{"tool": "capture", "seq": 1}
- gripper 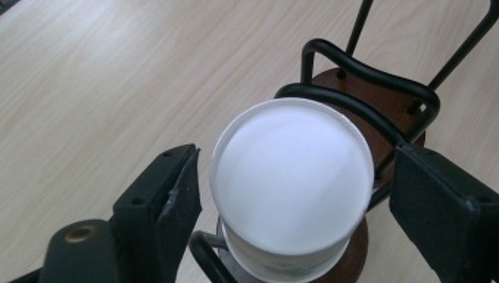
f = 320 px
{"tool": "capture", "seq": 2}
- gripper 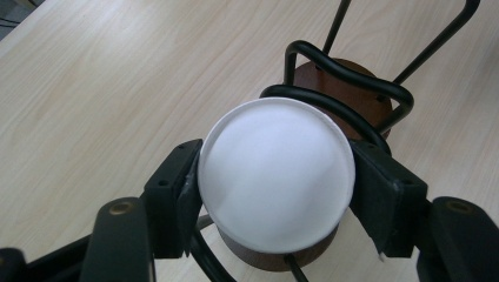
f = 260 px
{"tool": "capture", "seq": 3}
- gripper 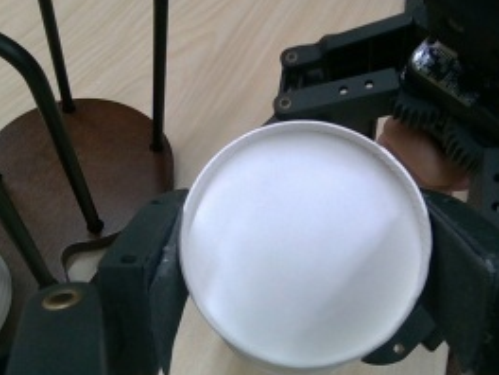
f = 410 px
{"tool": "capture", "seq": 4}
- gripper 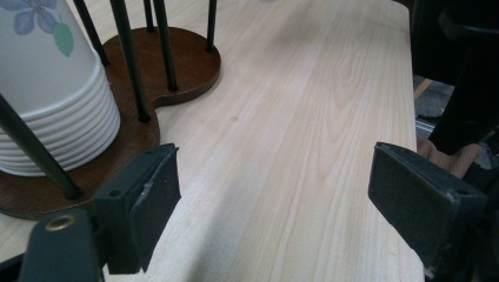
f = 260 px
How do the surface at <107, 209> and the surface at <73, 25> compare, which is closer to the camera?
Of the surface at <107, 209> and the surface at <73, 25>, nearest the camera position is the surface at <107, 209>.
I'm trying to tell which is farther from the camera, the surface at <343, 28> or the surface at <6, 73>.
Between the surface at <343, 28> and the surface at <6, 73>, the more distant from the lens is the surface at <343, 28>.
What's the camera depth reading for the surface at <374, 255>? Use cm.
From the viewpoint of this photo, the surface at <374, 255> is 15.3cm away.
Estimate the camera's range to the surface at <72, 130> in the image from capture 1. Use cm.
Along the camera's viewing axis, the surface at <72, 130> in the image from capture 1 is 28.2cm out.
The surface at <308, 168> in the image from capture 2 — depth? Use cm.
The z-distance from the camera to the surface at <308, 168> in the image from capture 2 is 8.5cm.
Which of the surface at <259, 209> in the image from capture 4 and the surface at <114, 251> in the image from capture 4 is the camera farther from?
Between the surface at <259, 209> in the image from capture 4 and the surface at <114, 251> in the image from capture 4, the more distant from the lens is the surface at <259, 209> in the image from capture 4.
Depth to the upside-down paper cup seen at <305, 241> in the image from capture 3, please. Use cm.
Along the camera's viewing axis, the upside-down paper cup seen at <305, 241> in the image from capture 3 is 8.5cm out.
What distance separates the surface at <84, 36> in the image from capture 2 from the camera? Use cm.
From where the picture was taken, the surface at <84, 36> in the image from capture 2 is about 29.0cm away.
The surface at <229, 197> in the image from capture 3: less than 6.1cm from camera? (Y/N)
N
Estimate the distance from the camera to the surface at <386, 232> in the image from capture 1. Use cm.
Measured from the camera, the surface at <386, 232> in the image from capture 1 is 22.9cm away.
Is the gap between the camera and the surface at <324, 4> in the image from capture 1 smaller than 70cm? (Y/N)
Y
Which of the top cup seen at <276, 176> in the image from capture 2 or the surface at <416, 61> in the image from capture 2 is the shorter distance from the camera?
Of the two, the top cup seen at <276, 176> in the image from capture 2 and the surface at <416, 61> in the image from capture 2, the one nearest the camera is the top cup seen at <276, 176> in the image from capture 2.
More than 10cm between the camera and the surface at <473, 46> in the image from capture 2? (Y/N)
Y
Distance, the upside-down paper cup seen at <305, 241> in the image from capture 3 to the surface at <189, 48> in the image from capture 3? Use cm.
A string stretched from the upside-down paper cup seen at <305, 241> in the image from capture 3 to the surface at <189, 48> in the image from capture 3 would measure 28.8cm.
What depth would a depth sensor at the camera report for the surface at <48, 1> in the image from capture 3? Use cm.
Measured from the camera, the surface at <48, 1> in the image from capture 3 is 20.9cm away.
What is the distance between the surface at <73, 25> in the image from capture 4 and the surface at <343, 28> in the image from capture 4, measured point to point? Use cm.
The distance of the surface at <73, 25> in the image from capture 4 from the surface at <343, 28> in the image from capture 4 is about 31.3cm.
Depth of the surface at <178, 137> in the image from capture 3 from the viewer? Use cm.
Along the camera's viewing axis, the surface at <178, 137> in the image from capture 3 is 28.1cm out.
